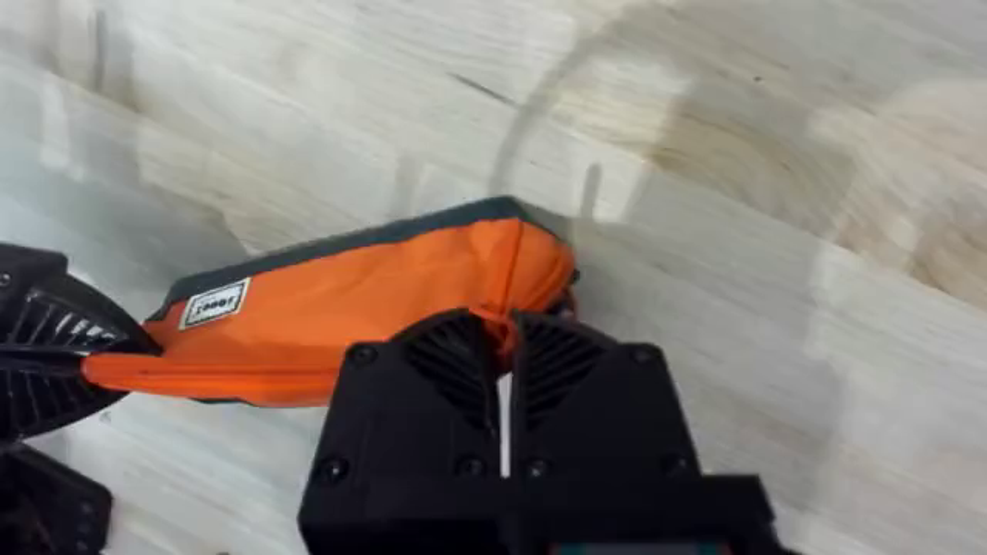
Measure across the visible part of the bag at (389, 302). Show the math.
True span ≈ 21.6 cm
Edge pixels: (100, 385), (570, 251)
Span in pixels = √((570 - 100)² + (385 - 251)²) = 489 px
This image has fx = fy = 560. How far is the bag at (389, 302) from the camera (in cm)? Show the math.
Distance = focal length × true span / span in pixels = 560 × 21.6 / 489 = 24.7 cm
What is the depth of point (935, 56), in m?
0.23
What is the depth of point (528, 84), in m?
0.27
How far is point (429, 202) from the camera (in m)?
0.30
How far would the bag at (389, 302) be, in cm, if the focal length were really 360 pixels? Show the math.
Distance = focal length × true span / span in pixels = 360 × 21.6 / 489 = 15.9 cm
